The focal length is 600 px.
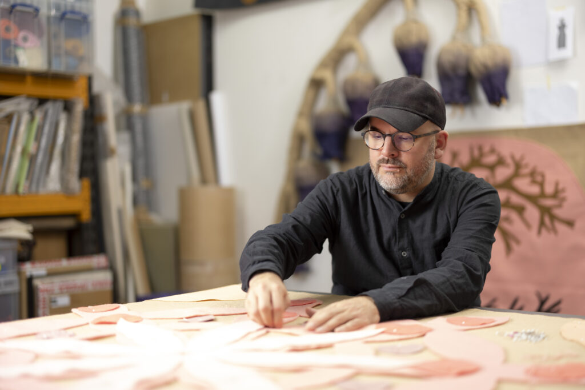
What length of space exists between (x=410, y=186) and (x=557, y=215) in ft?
3.36

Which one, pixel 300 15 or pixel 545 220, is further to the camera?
pixel 300 15

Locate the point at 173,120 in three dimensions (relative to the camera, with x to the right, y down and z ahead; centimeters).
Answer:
(-70, -44, 352)

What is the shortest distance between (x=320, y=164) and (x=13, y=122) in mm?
1383

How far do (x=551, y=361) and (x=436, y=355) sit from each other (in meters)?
0.17

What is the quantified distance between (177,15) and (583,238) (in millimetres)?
2530

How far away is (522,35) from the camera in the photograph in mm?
2338

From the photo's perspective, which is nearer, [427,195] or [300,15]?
[427,195]

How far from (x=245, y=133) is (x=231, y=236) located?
1.88ft

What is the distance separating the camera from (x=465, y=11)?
2432 millimetres

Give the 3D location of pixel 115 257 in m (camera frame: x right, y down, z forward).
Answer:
(-0.91, 0.32, 3.09)

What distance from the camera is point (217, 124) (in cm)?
340

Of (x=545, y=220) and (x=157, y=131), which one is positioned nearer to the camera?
(x=545, y=220)

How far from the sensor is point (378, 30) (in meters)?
2.76

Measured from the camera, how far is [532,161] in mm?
2320

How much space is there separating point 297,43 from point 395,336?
2.28 m

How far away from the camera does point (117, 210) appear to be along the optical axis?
3123mm

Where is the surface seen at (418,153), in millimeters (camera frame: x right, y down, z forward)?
(309, -102, 1479)

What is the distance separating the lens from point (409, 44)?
8.23 ft

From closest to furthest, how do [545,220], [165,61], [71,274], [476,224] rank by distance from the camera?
[476,224], [545,220], [71,274], [165,61]

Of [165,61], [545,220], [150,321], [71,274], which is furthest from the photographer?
[165,61]

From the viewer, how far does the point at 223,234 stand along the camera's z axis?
315 cm

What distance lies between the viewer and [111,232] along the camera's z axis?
3105 mm
